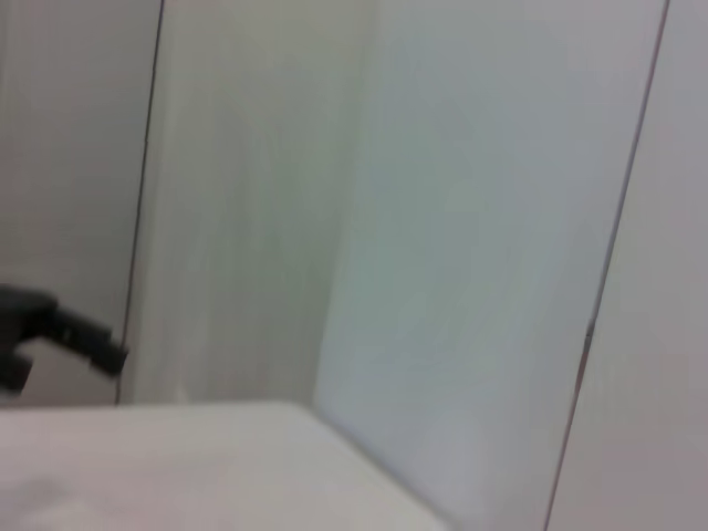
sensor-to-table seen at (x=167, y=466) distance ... 615 millimeters
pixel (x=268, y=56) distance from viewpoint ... 1039 millimeters
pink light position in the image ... pink light not visible
